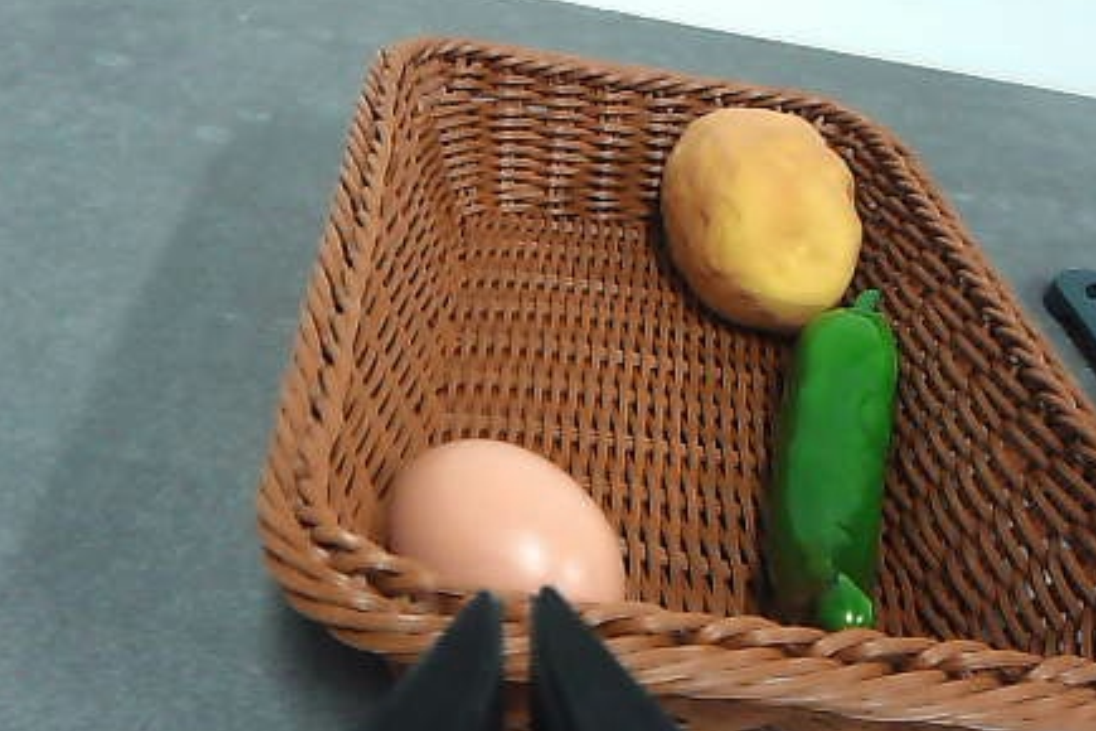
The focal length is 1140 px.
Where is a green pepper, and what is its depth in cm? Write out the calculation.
Position in the image: (832, 457)
Opposite edges: (775, 452), (888, 463)
Apparent size = √((888 - 775)² + (463 - 452)²) = 114 px
Real size ≈ 2.9 cm
Distance from the camera = focal length × real size / apparent size = 1140 × 2.9 / 114 = 29.0 cm
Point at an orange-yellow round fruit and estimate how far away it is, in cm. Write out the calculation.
Position in the image: (764, 212)
Opposite edges: (663, 221), (860, 221)
Apparent size = 860 - 663 = 197 px
Real size ≈ 6.6 cm
Distance from the camera = focal length × real size / apparent size = 1140 × 6.6 / 197 = 38.2 cm
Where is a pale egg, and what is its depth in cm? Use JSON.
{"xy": [505, 523], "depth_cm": 23.8}
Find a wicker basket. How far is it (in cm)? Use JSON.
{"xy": [452, 225], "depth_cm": 41.2}
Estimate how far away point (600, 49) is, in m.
0.648
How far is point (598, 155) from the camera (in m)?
0.436
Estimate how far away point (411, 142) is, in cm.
37.7
